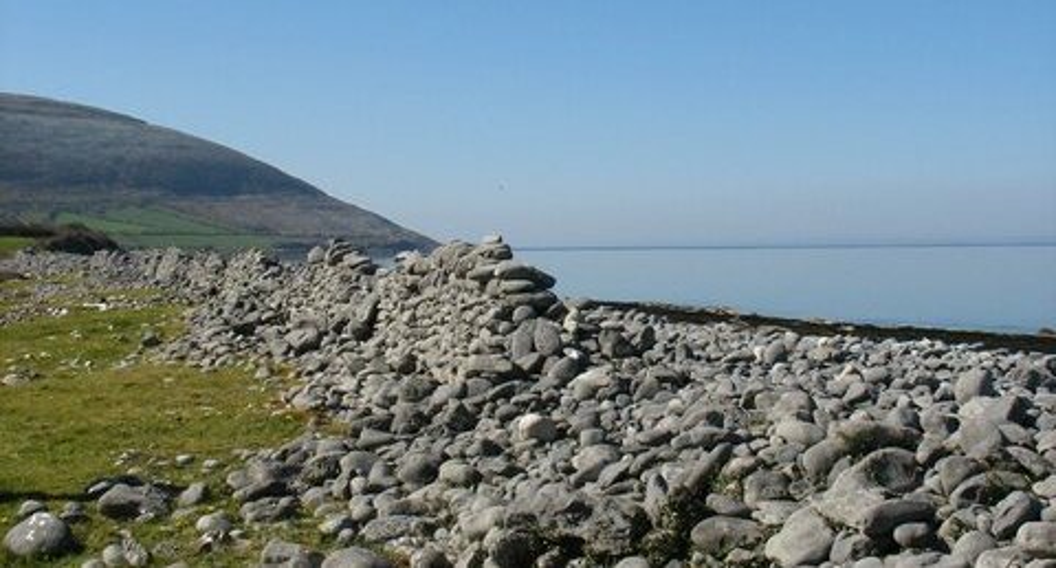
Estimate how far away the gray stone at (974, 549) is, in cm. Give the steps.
Edges: (956, 558), (987, 533)
True span ≈ 30.6 cm
Span in pixels = √((987 - 956)² + (558 - 533)²) = 40 px
Focal length ≈ 1100 px
Depth = focal length × true span / span in pixels = 1100 × 30.6 / 40 = 841.5 cm
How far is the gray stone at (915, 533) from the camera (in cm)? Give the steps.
Edges: (891, 536), (933, 534)
True span ≈ 33.7 cm
Span in pixels = √((933 - 891)² + (536 - 534)²) = 42 px
Depth = focal length × true span / span in pixels = 1100 × 33.7 / 42 = 882.6 cm
